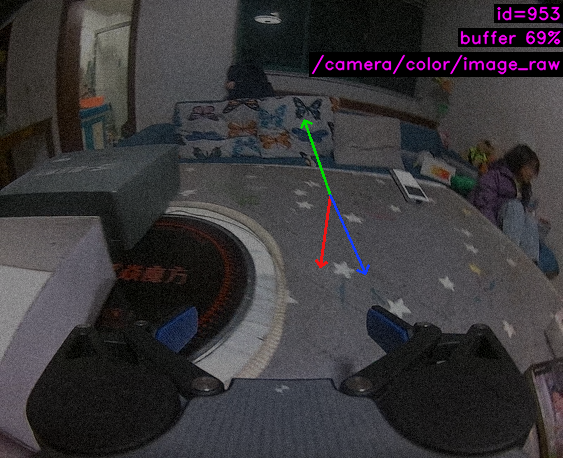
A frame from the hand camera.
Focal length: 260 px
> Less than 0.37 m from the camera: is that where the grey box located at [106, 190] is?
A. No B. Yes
B. Yes
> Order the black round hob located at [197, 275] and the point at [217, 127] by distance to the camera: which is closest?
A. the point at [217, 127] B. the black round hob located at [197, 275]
B. the black round hob located at [197, 275]
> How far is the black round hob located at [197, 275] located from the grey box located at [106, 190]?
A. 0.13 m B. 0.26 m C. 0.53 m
A. 0.13 m
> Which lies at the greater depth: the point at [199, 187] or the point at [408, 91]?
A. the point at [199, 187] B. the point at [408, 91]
B. the point at [408, 91]
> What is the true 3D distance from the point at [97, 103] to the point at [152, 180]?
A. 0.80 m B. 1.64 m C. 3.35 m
C. 3.35 m
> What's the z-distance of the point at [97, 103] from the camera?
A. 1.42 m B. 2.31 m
B. 2.31 m
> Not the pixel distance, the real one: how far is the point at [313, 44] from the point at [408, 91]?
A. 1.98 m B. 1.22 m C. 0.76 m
B. 1.22 m
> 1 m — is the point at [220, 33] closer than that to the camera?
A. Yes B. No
B. No
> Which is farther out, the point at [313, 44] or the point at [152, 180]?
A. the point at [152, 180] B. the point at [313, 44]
B. the point at [313, 44]
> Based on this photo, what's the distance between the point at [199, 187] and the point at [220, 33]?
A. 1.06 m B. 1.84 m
B. 1.84 m
